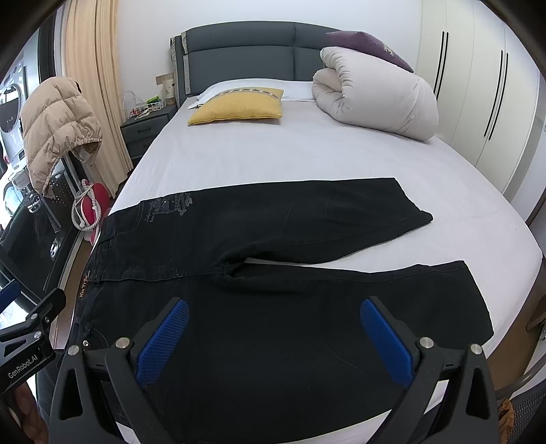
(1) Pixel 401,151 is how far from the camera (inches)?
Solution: around 24.8 in
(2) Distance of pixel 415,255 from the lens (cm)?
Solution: around 32.0 cm
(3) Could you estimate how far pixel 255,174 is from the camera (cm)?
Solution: around 48.2 cm
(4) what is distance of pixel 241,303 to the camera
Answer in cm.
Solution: around 24.3 cm
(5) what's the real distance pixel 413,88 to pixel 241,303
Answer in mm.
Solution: around 1034 mm
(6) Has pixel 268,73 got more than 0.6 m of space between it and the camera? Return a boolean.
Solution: true
